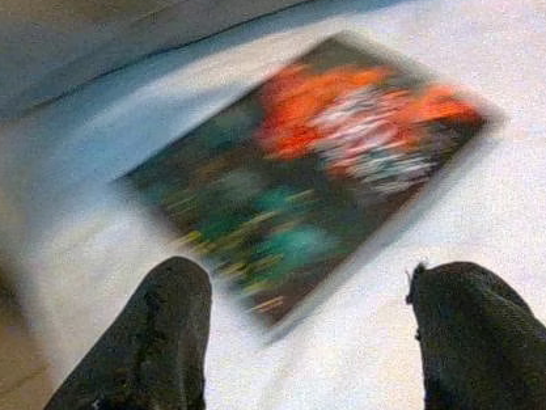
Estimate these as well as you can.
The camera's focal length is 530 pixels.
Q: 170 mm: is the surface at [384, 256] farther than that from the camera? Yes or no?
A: yes
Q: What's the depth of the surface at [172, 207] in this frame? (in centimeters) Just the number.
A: 33.8
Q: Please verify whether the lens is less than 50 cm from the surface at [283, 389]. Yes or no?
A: yes
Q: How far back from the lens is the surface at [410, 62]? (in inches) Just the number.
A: 16.2
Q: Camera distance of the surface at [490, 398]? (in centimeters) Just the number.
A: 7.0
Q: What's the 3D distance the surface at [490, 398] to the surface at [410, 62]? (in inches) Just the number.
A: 14.7
